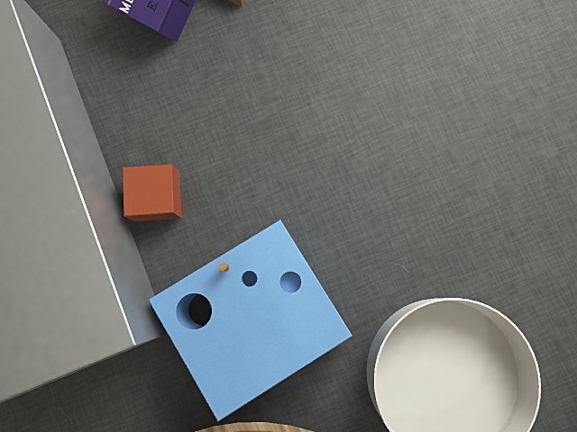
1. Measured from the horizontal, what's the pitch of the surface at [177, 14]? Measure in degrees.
About 90°.
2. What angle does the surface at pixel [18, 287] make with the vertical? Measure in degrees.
About 90°.
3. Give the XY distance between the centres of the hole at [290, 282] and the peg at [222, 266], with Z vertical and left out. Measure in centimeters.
About 3.8 centimetres.
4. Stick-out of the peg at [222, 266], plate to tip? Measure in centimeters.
About 1.3 centimetres.
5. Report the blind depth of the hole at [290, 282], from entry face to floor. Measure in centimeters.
About 0.7 centimetres.
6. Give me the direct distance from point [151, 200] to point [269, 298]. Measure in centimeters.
About 9.4 centimetres.
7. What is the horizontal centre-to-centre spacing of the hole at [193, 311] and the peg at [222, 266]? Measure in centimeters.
About 3.0 centimetres.
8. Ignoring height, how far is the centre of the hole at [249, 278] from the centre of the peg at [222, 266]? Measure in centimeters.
About 1.5 centimetres.
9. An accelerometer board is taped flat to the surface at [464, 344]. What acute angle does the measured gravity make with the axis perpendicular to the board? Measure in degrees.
About 0°.
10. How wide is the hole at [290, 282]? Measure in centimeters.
About 1.2 centimetres.
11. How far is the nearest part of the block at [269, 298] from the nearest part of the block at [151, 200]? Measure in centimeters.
About 3.9 centimetres.
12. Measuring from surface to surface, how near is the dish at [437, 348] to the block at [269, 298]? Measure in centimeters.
About 1.8 centimetres.
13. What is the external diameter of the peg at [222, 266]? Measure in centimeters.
About 0.5 centimetres.
